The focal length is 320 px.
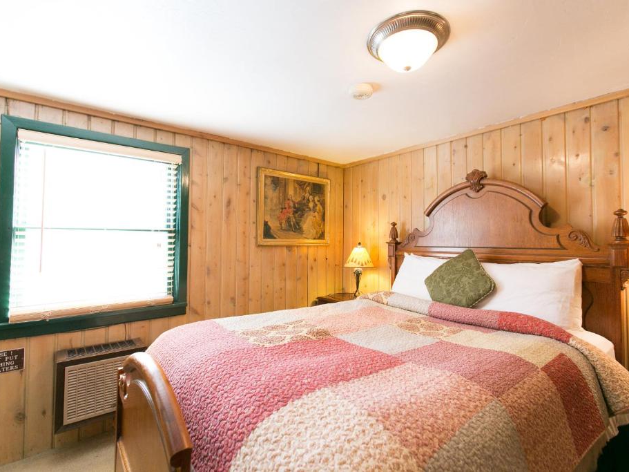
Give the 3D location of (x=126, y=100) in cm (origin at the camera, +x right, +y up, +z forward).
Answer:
(-129, 93, 227)

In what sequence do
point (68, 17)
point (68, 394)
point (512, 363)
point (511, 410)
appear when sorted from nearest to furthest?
point (511, 410) → point (512, 363) → point (68, 17) → point (68, 394)

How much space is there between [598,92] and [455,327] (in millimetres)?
1762

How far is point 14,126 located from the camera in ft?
7.10

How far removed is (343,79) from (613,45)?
1.35m

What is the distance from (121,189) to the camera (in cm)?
257

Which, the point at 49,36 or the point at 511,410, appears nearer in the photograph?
the point at 511,410

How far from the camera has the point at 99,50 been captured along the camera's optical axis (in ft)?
5.56

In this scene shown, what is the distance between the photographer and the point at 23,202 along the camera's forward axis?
222 centimetres

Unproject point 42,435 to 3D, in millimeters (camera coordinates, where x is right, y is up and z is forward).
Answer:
(-1804, -1328, 2224)

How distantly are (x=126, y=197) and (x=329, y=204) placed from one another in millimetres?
2076

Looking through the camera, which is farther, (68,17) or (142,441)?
(68,17)

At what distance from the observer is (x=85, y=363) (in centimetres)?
220

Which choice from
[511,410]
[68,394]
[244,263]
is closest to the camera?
[511,410]

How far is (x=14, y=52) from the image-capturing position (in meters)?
1.73

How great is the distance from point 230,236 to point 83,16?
1.89 meters

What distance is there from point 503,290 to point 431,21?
1.63 metres

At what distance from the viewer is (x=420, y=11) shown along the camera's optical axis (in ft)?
4.33

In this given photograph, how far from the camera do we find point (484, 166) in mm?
2638

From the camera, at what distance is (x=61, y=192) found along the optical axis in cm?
234

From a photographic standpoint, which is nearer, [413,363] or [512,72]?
[413,363]

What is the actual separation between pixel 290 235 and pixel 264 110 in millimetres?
1421

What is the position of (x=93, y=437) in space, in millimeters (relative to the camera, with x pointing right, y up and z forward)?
(-1567, -1431, 2364)
